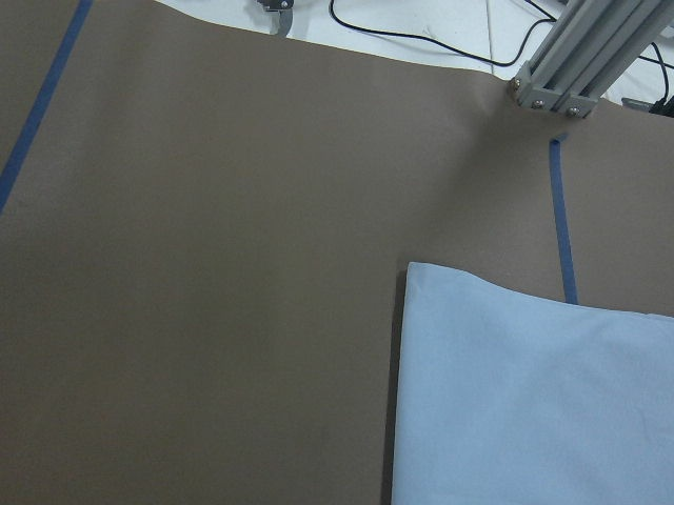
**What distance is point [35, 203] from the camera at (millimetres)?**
The camera is 318 millimetres from point [35, 203].

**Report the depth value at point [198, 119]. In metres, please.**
Estimated at 0.366 metres.

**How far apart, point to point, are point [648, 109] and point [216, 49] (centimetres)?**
It's about 50.4 centimetres.

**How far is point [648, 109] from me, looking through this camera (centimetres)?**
I'd estimate 58.2 centimetres.

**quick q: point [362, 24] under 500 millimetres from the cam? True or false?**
false

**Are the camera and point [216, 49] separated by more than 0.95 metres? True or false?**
false

